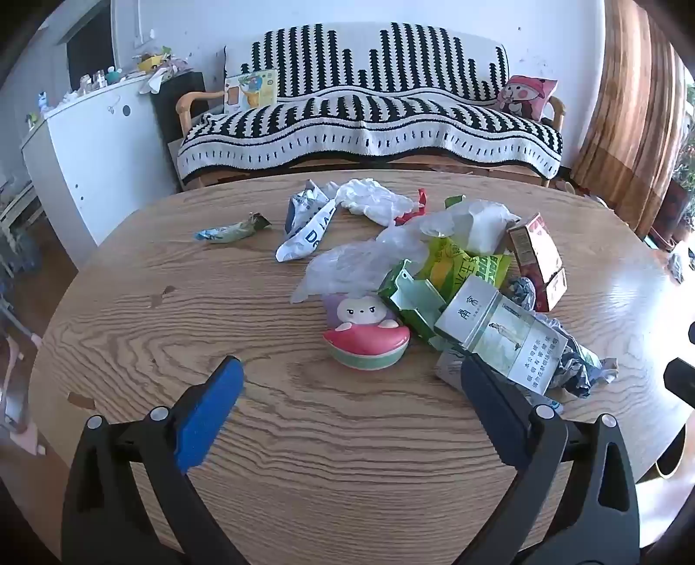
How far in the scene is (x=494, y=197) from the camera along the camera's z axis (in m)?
0.39

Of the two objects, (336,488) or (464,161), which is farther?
(464,161)

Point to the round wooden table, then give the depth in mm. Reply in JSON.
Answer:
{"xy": [304, 435], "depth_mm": 165}

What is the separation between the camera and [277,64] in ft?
3.35

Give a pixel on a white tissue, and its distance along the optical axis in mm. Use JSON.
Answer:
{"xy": [369, 196], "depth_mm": 333}

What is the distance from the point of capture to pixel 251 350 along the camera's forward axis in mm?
215

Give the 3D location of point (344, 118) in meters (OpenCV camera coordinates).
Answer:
(-0.016, -0.564, 0.800)

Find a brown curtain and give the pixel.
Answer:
(629,108)

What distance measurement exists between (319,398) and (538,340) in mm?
174

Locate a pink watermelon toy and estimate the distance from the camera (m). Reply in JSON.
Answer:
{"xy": [367, 339], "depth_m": 0.178}

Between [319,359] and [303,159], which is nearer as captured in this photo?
[319,359]

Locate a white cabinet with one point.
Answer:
(94, 143)

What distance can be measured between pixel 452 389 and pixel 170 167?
184.0 cm

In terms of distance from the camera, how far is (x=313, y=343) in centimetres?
21.9

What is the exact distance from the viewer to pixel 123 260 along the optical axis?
318mm

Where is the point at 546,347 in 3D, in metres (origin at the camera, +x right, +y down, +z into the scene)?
(0.151, 0.051, 0.159)

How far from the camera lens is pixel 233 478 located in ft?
0.45

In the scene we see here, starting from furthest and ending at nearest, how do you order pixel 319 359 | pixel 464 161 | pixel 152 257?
pixel 464 161 → pixel 152 257 → pixel 319 359

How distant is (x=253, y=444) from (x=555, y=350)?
23.8cm

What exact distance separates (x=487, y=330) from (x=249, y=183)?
44.9cm

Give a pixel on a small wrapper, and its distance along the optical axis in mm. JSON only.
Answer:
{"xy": [232, 232], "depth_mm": 314}

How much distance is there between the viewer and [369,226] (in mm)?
331

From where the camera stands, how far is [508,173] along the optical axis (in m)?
0.96
